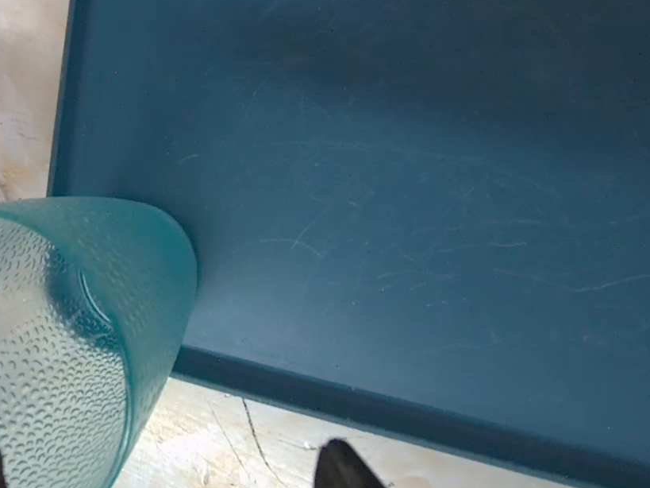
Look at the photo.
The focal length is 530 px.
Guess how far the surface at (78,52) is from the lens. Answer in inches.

8.4

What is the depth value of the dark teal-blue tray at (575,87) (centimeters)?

23.1

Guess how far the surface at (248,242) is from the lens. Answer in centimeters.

23.2

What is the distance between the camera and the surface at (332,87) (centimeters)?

22.5

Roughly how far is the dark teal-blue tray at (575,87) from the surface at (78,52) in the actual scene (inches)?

7.9

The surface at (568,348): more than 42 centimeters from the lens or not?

No.

